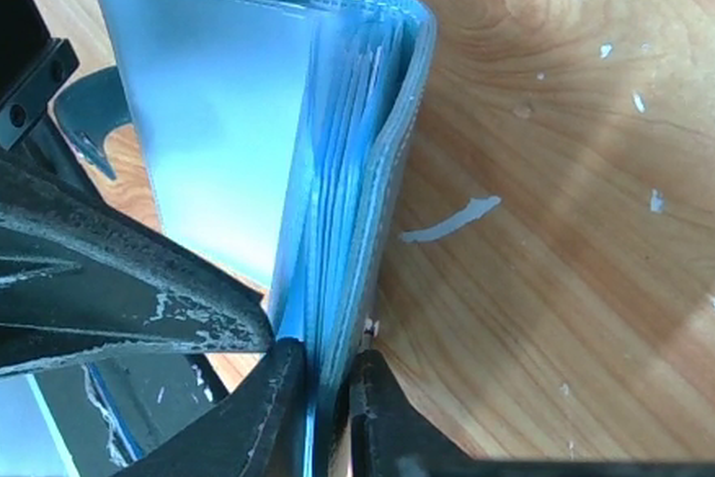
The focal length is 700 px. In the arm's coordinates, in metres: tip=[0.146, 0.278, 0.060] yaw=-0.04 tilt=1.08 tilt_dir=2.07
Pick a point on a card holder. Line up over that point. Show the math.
Card holder: pixel (270, 56)
Going straight down, the gripper lands at: (463, 337)
Error right in the image ≈ -0.021 m
Error up in the image ≈ 0.068 m
Image right, in the arm's axes = (cos(yaw), sin(yaw)) = (cos(-0.04), sin(-0.04)) = (0.999, -0.040)
Image up, in the arm's axes = (-sin(yaw), cos(yaw)) = (0.040, 0.999)
Move = error right · image right + error up · image up = -0.021 · (0.999, -0.040) + 0.068 · (0.040, 0.999) = (-0.018, 0.069) m
Goal = tip + move = (0.146, 0.278) + (-0.018, 0.069) = (0.128, 0.347) m
Distance to move = √((-0.018)² + 0.069²) = 0.071 m
Already lined up (within 0.02 m)? 0.071 ≥ 0.02, so no
